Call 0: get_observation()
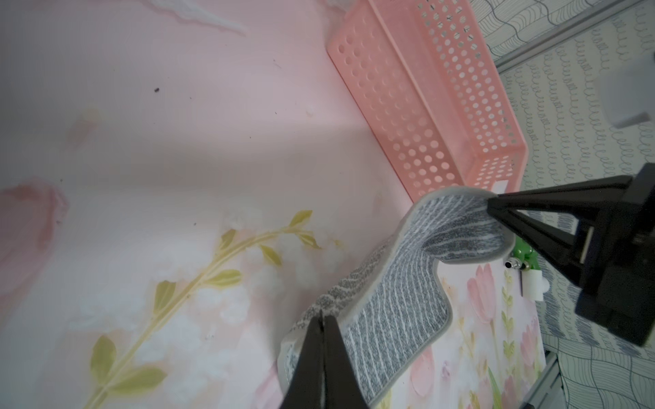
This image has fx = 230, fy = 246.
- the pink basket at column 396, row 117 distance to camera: 28 centimetres
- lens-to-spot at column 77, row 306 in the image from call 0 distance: 15 centimetres
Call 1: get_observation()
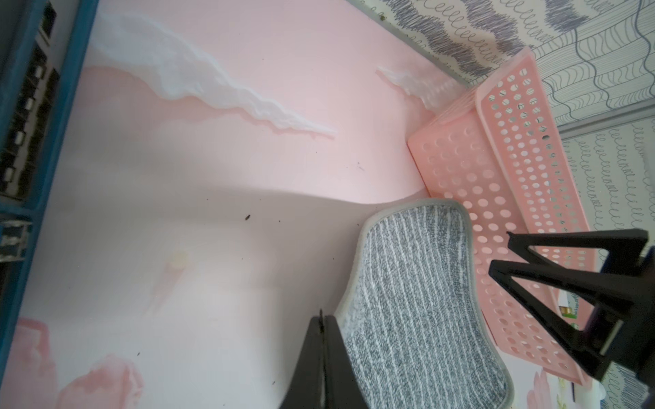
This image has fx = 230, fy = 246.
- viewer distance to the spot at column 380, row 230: 22 centimetres
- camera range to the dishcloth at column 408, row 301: 22 centimetres
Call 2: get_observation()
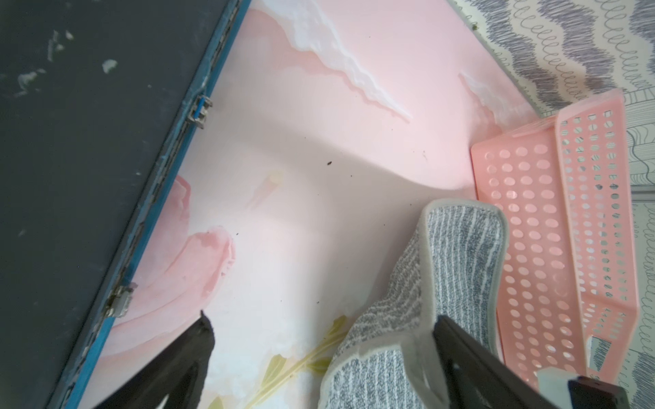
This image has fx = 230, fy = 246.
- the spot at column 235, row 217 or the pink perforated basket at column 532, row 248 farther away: the pink perforated basket at column 532, row 248
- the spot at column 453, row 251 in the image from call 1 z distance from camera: 26 centimetres
